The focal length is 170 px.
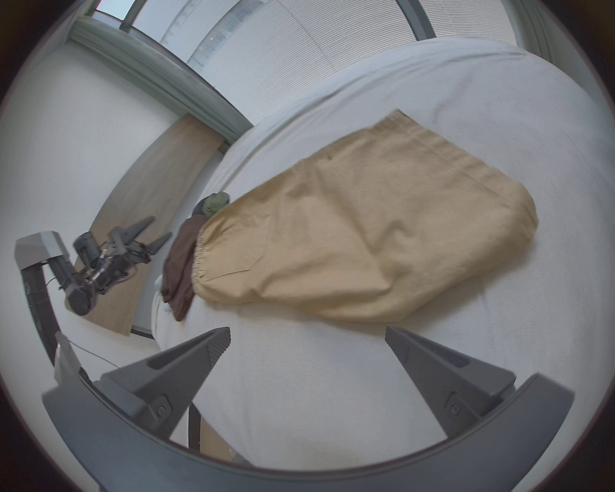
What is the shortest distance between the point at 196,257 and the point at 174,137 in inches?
45.53

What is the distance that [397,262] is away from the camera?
0.13 metres

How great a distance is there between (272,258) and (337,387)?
0.515 ft

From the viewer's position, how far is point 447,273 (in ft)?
0.32

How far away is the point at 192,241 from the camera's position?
42.6cm

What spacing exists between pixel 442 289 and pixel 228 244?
1.044 feet

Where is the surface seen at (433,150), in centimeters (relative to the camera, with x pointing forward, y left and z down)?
(14.9, -14.9, -11.4)

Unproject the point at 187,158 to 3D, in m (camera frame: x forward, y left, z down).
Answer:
(0.908, 0.823, -0.606)

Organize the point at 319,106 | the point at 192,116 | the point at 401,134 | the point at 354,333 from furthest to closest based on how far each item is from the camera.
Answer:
the point at 192,116 > the point at 319,106 > the point at 401,134 > the point at 354,333

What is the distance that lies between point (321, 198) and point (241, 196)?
17.2 centimetres

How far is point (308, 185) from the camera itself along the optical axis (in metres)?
0.24

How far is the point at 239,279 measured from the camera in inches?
8.06

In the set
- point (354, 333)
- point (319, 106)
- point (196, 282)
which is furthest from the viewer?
point (319, 106)

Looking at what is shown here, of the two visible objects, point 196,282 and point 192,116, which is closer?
point 196,282

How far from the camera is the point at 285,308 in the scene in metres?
0.19

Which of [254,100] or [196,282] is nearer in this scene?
[196,282]

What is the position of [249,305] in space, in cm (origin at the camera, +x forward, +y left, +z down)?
(22.8, 8.4, 8.6)

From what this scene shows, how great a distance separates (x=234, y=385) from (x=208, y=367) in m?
0.18

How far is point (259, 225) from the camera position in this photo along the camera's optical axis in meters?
0.28

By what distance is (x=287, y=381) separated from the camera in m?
0.14

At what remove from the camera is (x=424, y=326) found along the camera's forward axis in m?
0.10

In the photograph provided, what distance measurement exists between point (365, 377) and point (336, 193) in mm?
206

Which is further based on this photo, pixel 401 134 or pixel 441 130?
pixel 401 134
